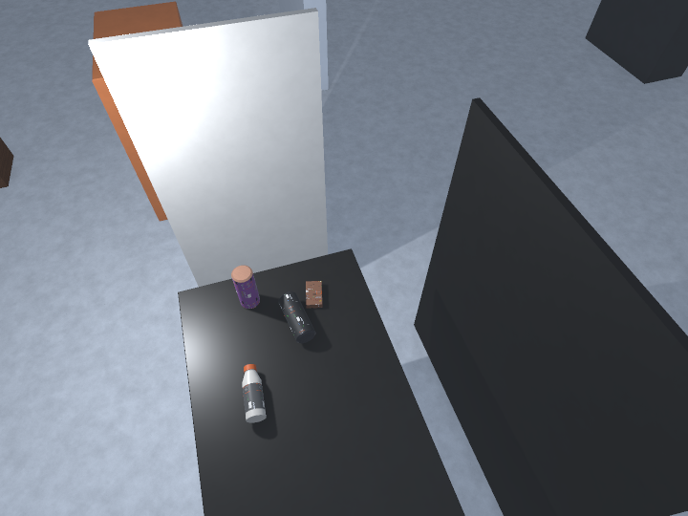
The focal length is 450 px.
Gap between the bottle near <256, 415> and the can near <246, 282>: 17.5 cm
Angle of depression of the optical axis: 53 deg
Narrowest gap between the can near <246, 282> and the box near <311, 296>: 12.6 cm
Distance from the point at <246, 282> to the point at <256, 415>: 31.5 cm
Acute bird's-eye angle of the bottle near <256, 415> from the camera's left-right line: 76 deg
